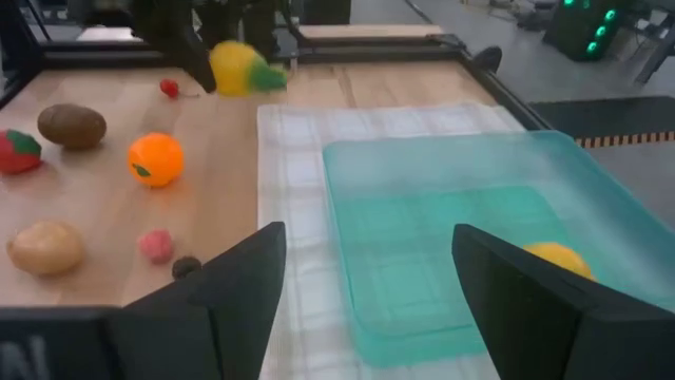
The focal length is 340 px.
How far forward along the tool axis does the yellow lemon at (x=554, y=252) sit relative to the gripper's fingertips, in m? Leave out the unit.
0.150
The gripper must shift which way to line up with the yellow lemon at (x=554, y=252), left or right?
right
